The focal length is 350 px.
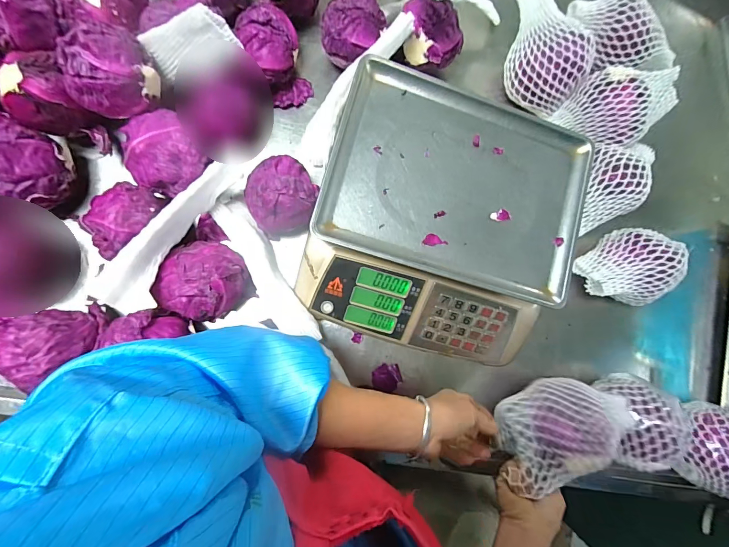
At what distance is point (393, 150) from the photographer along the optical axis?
17.39 inches

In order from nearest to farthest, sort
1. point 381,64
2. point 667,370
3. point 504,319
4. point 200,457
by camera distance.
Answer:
point 200,457
point 381,64
point 504,319
point 667,370

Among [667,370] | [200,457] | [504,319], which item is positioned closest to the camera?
[200,457]

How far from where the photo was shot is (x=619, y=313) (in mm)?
640

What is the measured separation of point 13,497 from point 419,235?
0.393 m

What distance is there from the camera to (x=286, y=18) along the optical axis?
495 mm

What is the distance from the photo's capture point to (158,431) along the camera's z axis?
150 mm

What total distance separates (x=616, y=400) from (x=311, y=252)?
463mm

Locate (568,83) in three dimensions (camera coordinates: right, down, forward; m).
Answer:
(0.302, -0.281, 0.513)

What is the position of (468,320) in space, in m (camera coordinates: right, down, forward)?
(0.145, 0.066, 0.487)

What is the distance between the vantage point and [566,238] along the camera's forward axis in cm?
45.9

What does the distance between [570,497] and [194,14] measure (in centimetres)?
106.4

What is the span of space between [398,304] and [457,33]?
0.403 m

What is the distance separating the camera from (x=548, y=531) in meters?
0.397

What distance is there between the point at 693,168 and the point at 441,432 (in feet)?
2.356

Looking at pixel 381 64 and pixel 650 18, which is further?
pixel 650 18

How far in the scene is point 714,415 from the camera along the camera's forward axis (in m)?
0.521

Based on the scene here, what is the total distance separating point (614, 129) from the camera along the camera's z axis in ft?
1.686

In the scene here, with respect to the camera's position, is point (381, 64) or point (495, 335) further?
point (495, 335)

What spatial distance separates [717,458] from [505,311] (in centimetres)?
36.6

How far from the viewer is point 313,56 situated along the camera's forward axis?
549 millimetres

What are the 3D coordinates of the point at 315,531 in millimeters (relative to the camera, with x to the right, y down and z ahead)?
(-27, 142, 191)

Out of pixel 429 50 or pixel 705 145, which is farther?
pixel 705 145
